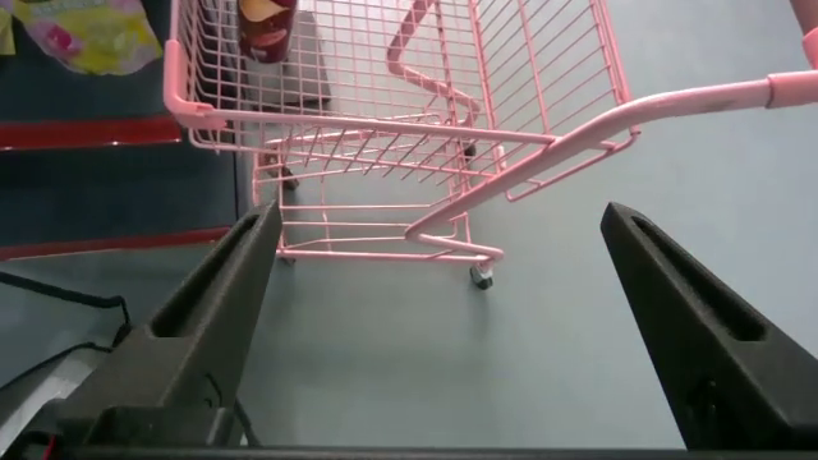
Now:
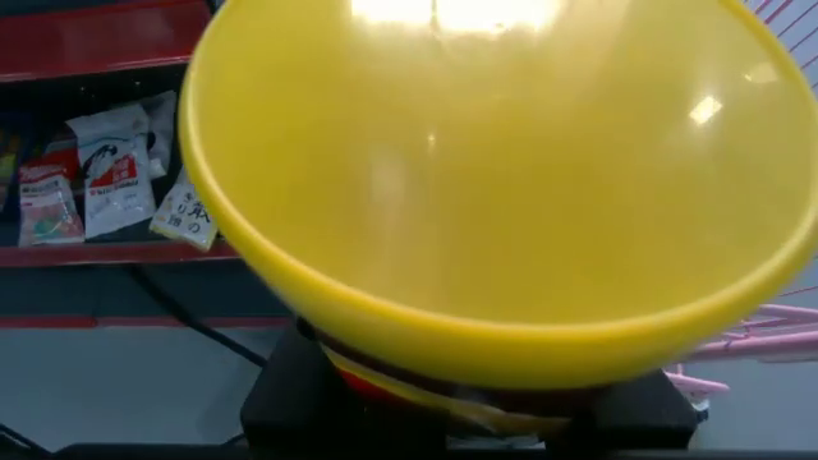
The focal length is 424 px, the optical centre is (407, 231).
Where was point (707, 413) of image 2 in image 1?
[491, 280]
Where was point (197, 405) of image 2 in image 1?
out of view
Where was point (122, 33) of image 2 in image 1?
out of view
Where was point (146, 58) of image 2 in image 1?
out of view
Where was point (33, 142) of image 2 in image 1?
out of view
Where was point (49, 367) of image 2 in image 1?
out of view
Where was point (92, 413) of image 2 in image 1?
out of view
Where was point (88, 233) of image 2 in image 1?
out of view
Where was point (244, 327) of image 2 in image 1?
[25, 256]
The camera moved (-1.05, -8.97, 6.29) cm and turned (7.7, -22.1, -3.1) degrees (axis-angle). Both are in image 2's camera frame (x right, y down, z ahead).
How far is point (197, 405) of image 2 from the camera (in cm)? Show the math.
In image 1: out of view, so can't triangulate
Depth ~ 108.0 cm
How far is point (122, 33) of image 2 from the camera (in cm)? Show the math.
In image 1: out of view, so can't triangulate
Depth ~ 28.4 cm
